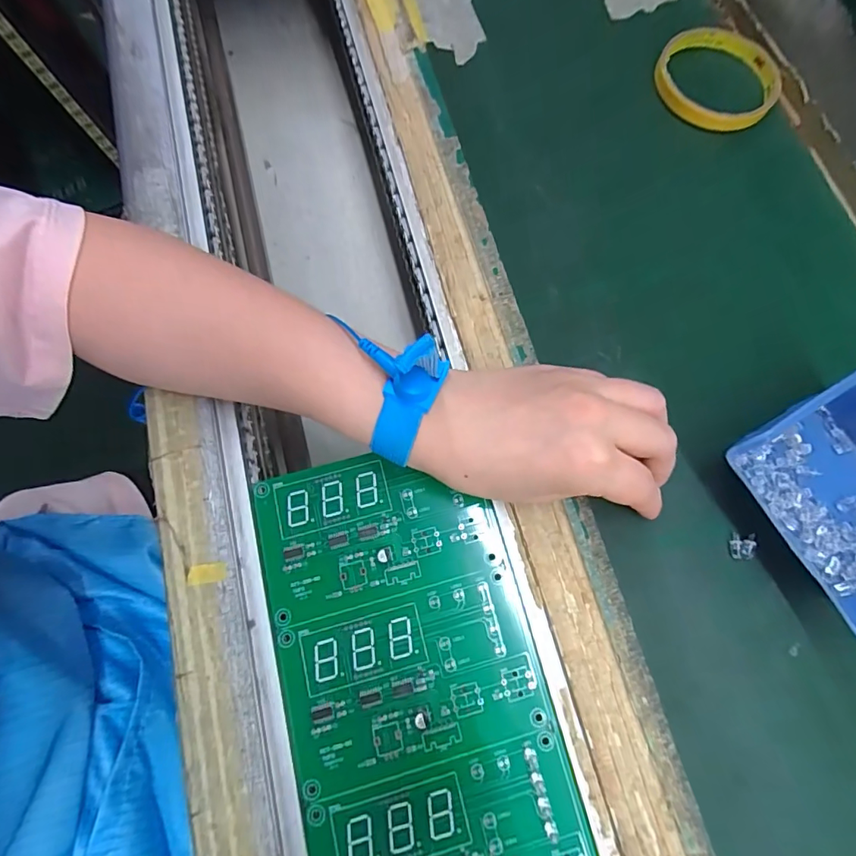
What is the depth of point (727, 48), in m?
0.328
